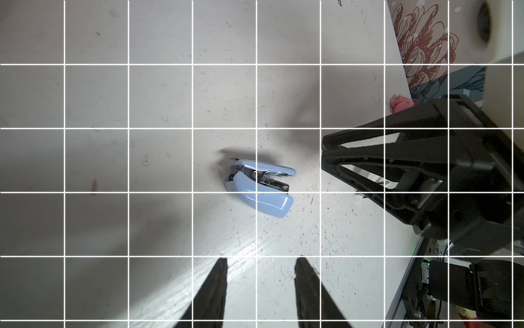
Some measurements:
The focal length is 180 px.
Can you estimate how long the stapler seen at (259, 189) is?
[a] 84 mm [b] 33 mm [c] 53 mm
[c]
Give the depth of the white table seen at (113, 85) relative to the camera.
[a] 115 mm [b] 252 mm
[a]
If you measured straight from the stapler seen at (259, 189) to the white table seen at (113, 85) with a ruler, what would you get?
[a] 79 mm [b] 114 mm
[b]
